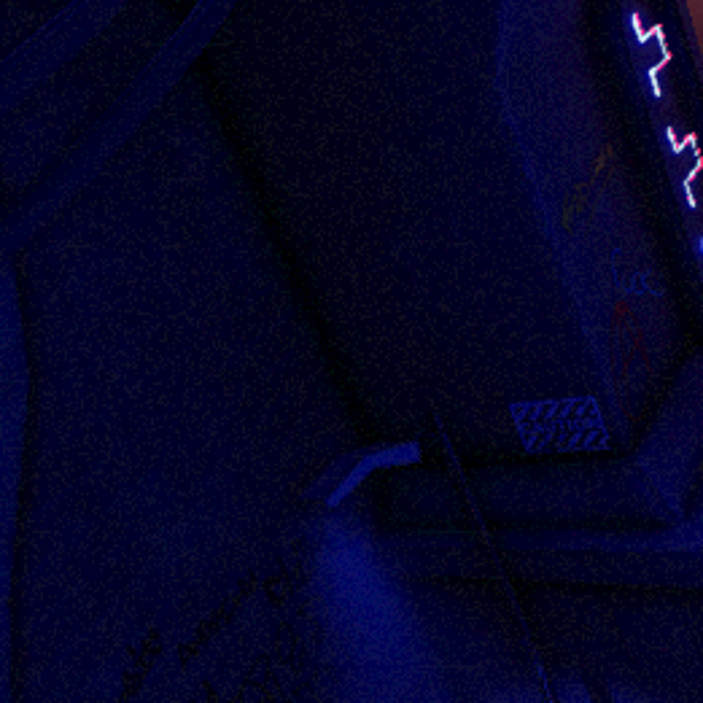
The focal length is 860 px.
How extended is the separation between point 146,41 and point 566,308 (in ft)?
16.1

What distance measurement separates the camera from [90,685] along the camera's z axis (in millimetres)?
7028

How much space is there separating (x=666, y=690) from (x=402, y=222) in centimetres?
559

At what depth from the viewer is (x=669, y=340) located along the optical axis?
10.2 metres

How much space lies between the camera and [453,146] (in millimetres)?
8249

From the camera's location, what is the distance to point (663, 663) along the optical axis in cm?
937

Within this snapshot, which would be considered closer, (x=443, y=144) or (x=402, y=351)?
(x=443, y=144)

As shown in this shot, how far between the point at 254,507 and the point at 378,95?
4271 millimetres

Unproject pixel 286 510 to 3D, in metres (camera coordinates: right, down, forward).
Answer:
(-0.75, 1.72, 9.27)

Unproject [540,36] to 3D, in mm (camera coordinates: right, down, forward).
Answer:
(1675, -2933, 8478)

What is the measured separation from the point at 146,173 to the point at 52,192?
484 centimetres

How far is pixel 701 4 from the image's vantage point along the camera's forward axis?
4257 centimetres

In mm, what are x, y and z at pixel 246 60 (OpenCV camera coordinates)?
(-1137, -2990, 8870)

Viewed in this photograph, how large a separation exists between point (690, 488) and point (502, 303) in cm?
253

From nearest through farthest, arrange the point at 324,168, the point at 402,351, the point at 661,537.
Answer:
the point at 661,537 → the point at 324,168 → the point at 402,351

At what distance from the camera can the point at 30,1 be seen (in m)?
7.54

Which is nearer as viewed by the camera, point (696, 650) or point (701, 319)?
point (696, 650)

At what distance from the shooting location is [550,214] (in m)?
8.29

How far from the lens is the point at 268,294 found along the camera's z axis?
9518 mm

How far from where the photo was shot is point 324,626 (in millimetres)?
9477

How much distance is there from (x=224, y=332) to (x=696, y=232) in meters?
5.54

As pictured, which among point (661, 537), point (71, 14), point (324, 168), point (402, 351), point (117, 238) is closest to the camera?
point (71, 14)

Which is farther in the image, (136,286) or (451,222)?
(451,222)
